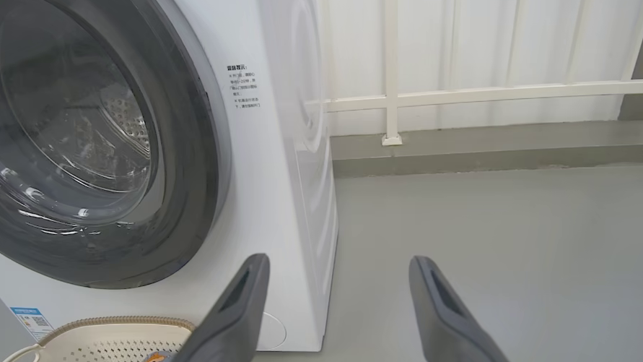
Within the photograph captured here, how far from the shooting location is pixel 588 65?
1.12 m

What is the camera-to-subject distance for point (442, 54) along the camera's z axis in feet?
3.86

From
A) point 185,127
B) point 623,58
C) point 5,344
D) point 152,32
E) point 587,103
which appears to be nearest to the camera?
point 152,32

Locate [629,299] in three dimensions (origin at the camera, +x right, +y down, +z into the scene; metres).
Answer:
(0.573, 0.219, 0.634)

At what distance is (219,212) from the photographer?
0.44 m

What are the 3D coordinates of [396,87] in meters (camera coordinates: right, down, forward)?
(0.241, -0.300, 1.186)

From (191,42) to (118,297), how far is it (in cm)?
43.2

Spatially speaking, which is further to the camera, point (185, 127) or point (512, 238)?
point (512, 238)

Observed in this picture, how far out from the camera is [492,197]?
1012mm

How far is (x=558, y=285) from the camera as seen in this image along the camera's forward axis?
68.8cm

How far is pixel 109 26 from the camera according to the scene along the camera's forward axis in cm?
35.3

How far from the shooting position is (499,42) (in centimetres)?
113.8

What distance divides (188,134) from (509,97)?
3.563 ft

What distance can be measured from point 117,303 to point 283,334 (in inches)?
10.94

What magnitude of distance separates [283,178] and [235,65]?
0.447ft

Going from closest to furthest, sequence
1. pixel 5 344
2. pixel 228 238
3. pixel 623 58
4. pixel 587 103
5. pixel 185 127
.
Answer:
pixel 185 127 → pixel 228 238 → pixel 5 344 → pixel 623 58 → pixel 587 103

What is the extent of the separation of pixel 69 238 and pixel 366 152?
2.977 ft

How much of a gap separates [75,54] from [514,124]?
132.6 centimetres

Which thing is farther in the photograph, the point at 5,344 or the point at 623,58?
the point at 623,58

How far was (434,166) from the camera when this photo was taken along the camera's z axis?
3.882ft

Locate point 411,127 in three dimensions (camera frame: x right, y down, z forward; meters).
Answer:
(0.334, -0.197, 1.356)

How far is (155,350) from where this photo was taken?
22.49 inches

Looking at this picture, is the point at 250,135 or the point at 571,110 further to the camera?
the point at 571,110
